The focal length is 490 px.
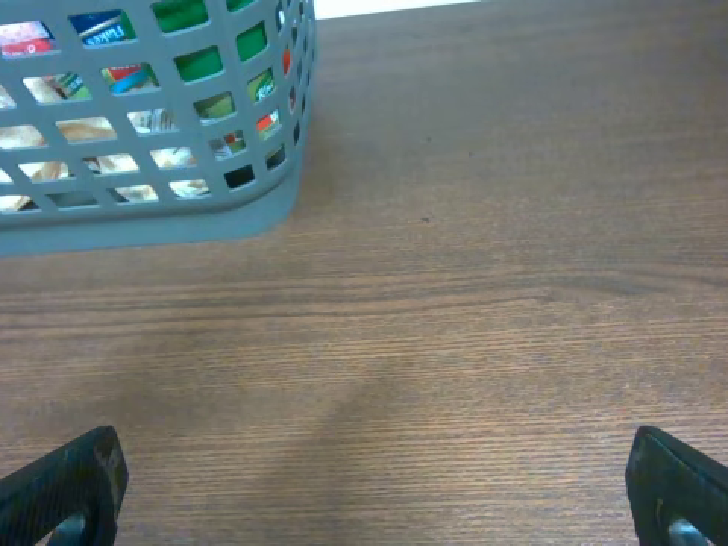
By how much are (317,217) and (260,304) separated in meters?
0.076

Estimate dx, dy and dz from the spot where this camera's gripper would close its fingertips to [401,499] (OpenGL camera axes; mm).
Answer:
(13, -61, -112)

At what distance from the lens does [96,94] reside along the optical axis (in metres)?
0.231

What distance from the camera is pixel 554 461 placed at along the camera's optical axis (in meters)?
0.208

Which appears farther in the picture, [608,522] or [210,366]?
[210,366]

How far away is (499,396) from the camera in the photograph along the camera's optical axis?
0.231 m

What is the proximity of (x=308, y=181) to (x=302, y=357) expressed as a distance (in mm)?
148

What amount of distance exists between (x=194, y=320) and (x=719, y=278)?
0.291 m

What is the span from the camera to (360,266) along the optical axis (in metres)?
0.296

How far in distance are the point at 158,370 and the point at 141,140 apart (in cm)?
12.1

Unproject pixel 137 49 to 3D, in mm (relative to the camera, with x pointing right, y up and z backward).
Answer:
(-99, 98, -216)

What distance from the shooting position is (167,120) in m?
0.254

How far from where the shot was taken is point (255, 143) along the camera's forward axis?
0.272m

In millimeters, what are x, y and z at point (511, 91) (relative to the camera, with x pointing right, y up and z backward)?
(124, 151, -405)

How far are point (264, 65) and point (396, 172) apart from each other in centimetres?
13.1

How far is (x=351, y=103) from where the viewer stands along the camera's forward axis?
1.385 feet

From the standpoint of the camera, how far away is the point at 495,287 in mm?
273

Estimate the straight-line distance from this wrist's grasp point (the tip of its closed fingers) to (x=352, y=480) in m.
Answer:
0.133

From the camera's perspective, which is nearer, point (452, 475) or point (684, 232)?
point (452, 475)

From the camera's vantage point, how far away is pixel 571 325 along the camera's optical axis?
25.1 centimetres

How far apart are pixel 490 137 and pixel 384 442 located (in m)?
0.245

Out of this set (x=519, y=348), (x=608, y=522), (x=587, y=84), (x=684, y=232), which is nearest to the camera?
(x=608, y=522)

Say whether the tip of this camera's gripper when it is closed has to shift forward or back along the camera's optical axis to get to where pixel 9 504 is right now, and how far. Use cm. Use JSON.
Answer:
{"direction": "back", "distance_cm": 2.7}

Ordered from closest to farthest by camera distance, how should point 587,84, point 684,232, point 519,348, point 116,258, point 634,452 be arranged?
point 634,452 → point 519,348 → point 684,232 → point 116,258 → point 587,84

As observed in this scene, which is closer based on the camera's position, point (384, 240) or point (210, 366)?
point (210, 366)

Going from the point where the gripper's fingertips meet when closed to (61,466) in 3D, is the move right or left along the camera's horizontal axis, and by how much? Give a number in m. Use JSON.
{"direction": "left", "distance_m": 0.050}

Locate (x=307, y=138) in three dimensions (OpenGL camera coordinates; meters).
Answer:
(-0.045, 0.107, -0.395)
